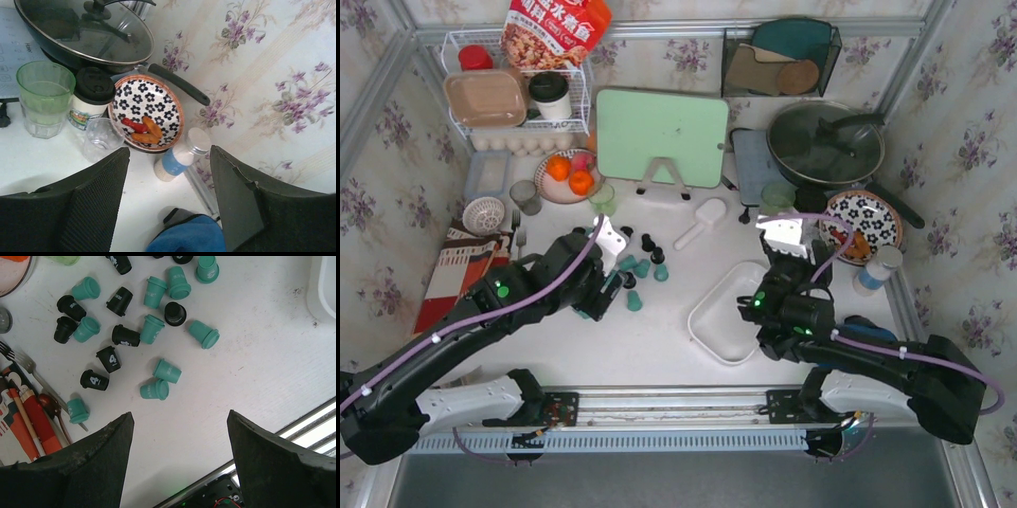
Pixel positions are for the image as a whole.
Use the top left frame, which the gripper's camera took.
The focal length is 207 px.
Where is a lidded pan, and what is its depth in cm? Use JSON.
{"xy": [84, 31], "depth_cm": 51.8}
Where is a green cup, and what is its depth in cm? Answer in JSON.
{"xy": [44, 97], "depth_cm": 30.8}
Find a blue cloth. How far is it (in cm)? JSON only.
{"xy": [189, 236], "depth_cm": 35.6}
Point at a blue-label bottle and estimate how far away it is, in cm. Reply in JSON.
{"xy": [178, 155], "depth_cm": 41.7}
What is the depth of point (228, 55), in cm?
51.1
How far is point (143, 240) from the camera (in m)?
0.389
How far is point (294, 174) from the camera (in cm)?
44.0
